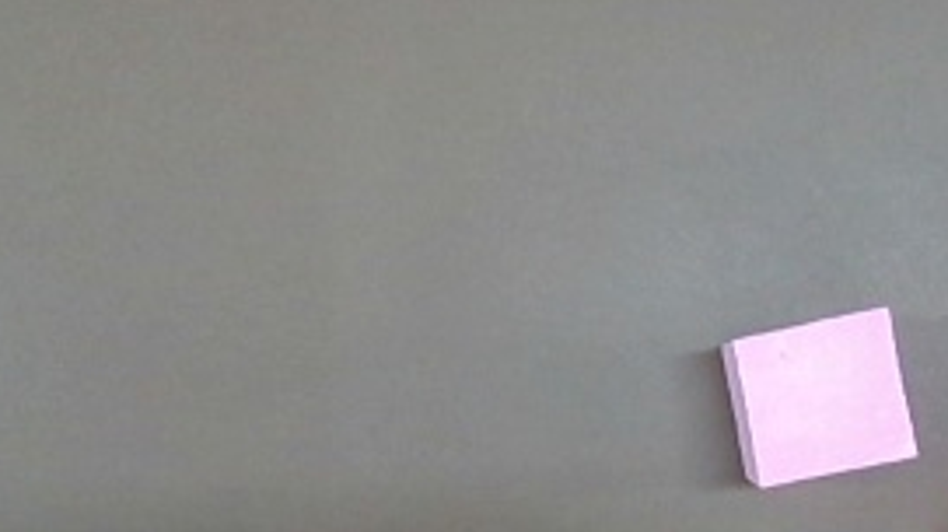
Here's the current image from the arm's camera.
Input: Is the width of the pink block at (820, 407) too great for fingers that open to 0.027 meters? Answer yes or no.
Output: Yes
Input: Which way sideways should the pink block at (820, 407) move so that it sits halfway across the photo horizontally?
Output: Left
